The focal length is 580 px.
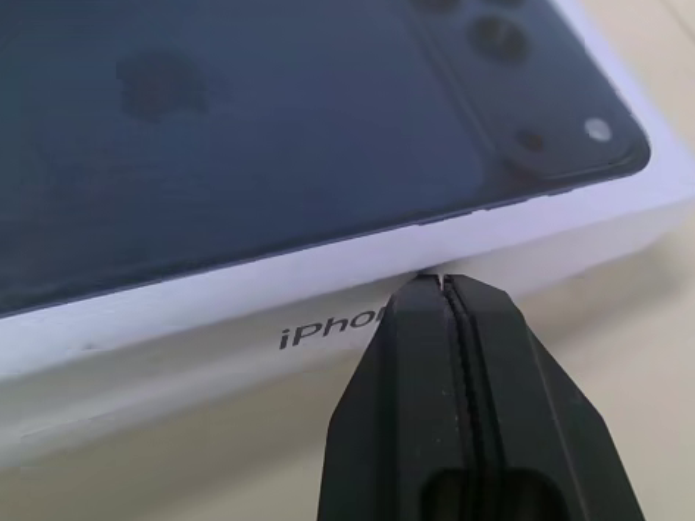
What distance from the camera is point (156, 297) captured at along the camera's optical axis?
0.272 feet

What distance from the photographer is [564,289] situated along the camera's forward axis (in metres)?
0.146

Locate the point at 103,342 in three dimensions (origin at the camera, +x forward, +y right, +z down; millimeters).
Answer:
(81, -33, 11)

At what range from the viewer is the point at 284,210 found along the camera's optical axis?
0.093m

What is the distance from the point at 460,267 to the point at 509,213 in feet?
0.046

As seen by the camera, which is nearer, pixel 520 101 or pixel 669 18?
pixel 520 101

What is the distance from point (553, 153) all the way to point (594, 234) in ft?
0.061

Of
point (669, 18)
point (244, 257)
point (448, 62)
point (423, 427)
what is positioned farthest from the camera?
point (669, 18)

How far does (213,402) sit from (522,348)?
5.7cm

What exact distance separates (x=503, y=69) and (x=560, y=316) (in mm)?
62

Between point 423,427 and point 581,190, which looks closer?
point 423,427

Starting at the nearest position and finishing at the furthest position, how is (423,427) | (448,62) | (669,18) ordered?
1. (423,427)
2. (448,62)
3. (669,18)

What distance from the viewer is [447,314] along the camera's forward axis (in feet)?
0.257

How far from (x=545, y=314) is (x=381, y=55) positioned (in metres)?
0.074

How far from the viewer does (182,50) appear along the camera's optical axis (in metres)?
0.107

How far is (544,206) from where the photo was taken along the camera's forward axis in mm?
106

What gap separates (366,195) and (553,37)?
0.243 ft

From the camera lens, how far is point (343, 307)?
0.097 metres

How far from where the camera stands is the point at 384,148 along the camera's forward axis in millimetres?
104

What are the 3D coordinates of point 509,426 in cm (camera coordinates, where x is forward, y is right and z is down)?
(6.1, 1.7, 1.8)

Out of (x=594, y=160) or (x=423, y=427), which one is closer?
(x=423, y=427)

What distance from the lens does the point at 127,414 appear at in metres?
0.100

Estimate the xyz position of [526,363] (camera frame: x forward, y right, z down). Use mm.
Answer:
(68, 22, 12)
